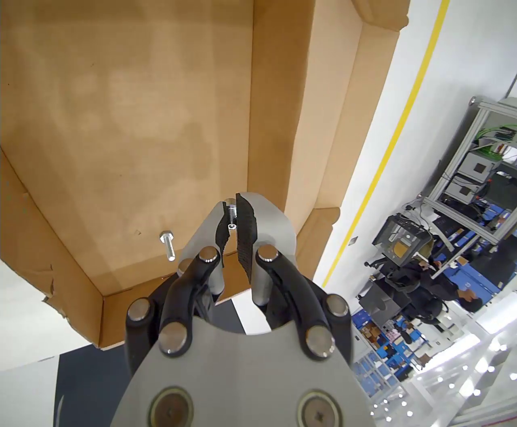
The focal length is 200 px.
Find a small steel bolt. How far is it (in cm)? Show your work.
Position in the image: (166, 236)
Edge pixels: (165, 230), (169, 260)
Size in pixels = √((169 − 165)² + (260 − 230)²) = 30 px
True size ≈ 3.6 cm
Distance from the camera = focal length × true size ÷ size in pixels = 200 × 3.6 ÷ 30 = 24.0 cm
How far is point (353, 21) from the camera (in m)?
0.186
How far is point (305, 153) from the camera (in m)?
0.196
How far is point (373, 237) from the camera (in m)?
2.475
